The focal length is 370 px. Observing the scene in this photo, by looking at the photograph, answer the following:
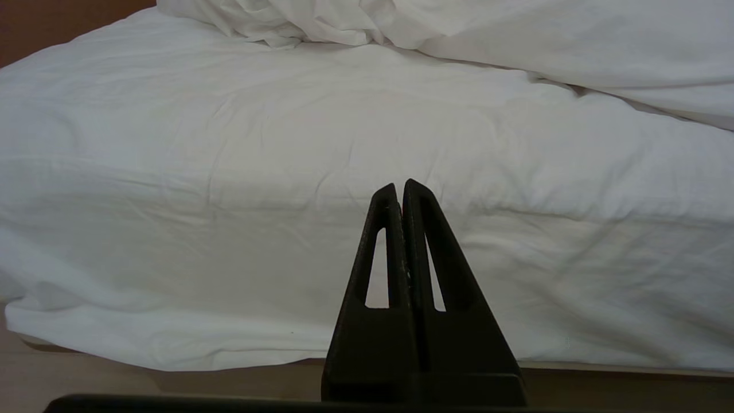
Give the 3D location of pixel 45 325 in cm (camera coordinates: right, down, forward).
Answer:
(-40.8, 14.5, 47.2)

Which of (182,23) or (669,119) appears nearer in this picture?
(669,119)

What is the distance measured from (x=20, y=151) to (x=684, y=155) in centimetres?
69.0

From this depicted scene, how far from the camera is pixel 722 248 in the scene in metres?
0.371

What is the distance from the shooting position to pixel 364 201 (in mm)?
363

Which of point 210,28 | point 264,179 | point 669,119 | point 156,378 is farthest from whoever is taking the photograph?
point 156,378

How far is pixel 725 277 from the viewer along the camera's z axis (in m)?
0.384

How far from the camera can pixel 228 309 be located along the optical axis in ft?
1.552

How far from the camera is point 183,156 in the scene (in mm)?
374

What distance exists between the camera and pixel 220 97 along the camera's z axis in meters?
0.437

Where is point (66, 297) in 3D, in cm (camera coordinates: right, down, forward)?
(-37.5, 10.8, 46.4)

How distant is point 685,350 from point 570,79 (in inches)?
14.24

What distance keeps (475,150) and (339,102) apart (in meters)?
0.163

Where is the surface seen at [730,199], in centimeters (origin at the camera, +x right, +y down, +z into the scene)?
(35.7, -1.2, 36.1)

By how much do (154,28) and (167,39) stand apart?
0.085m

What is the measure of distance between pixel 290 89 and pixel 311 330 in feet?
0.984

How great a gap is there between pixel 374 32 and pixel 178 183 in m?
0.420

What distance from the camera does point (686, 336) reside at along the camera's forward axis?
433 mm

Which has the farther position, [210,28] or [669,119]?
[210,28]

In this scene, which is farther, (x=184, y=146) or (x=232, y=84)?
(x=232, y=84)

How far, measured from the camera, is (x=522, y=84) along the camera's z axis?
49.9 cm

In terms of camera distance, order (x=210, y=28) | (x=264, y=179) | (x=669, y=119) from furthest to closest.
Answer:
(x=210, y=28) → (x=669, y=119) → (x=264, y=179)

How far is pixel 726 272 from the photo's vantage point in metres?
0.382
